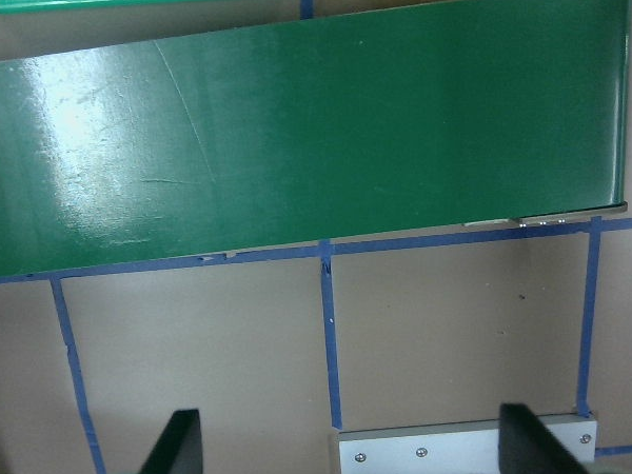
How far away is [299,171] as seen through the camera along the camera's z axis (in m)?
0.343

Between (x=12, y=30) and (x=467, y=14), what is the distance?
34.2 centimetres

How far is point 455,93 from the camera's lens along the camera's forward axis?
1.085 ft

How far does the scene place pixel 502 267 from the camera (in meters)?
0.436

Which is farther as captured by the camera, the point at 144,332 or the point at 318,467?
the point at 318,467

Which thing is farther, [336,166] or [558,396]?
[558,396]

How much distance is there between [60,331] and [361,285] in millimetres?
280

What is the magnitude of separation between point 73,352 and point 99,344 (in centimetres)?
2.7

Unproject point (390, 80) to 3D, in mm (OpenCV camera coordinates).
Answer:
(49, -104, 328)

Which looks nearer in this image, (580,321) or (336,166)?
(336,166)

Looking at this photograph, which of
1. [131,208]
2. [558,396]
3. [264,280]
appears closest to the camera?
[131,208]

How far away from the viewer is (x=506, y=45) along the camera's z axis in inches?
12.72

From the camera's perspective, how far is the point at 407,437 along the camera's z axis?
47.3 centimetres

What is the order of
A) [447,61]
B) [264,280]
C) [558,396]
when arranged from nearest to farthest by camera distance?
1. [447,61]
2. [264,280]
3. [558,396]

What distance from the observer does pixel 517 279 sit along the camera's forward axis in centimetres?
43.9

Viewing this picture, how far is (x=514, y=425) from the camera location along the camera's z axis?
13.4 cm

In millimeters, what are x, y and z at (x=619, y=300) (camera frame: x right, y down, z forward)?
(276, 58, 446)

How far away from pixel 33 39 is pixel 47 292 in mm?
213

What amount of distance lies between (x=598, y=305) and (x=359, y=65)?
31.3cm

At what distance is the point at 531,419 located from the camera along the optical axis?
13.2cm

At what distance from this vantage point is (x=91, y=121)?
0.334 meters

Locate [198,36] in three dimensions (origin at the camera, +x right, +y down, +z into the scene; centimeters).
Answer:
(-7.7, -13.1, 32.1)

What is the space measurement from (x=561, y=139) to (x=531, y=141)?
0.021 metres
